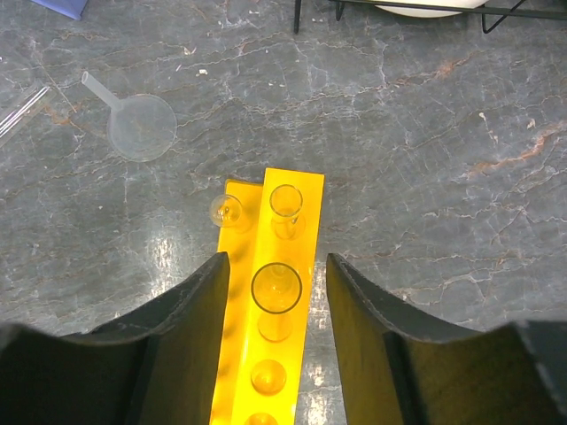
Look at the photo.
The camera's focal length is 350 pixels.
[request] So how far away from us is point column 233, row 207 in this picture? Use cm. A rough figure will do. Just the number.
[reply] 29
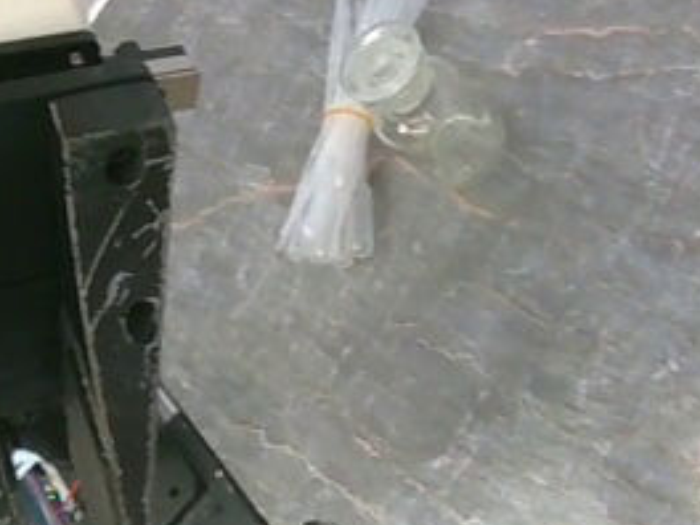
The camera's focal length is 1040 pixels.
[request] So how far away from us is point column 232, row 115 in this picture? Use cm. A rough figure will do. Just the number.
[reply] 62
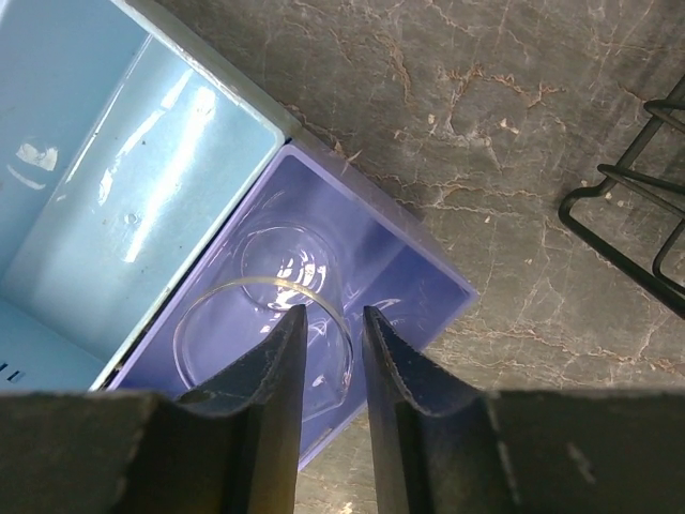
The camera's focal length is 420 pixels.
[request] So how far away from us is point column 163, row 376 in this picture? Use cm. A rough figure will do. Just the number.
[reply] 22
